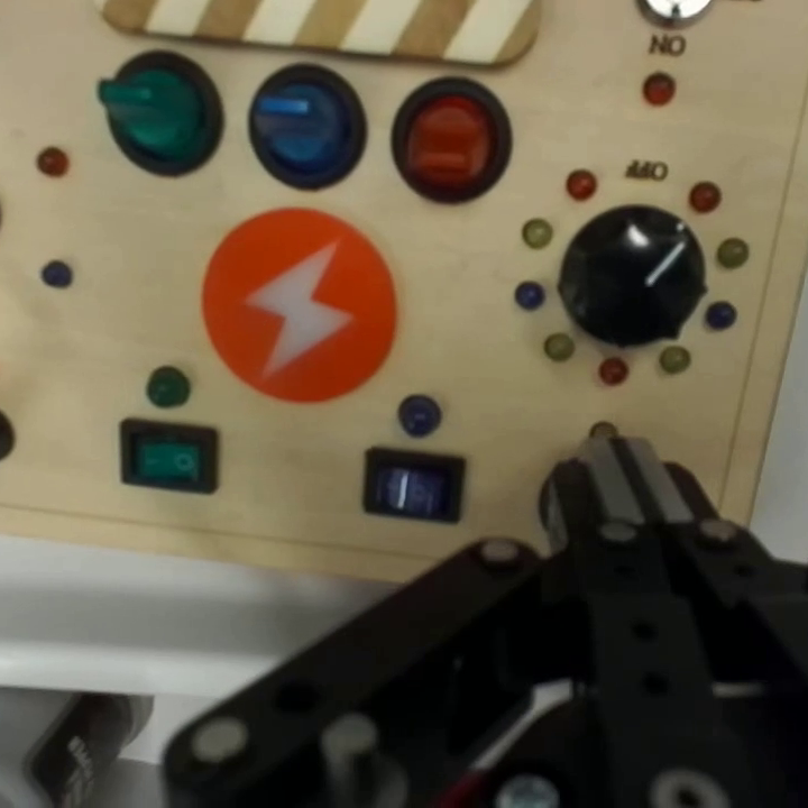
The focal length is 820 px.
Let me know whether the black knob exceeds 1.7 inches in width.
no
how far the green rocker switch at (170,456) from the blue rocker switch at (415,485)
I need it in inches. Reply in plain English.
About 2.1 inches, straight-line.
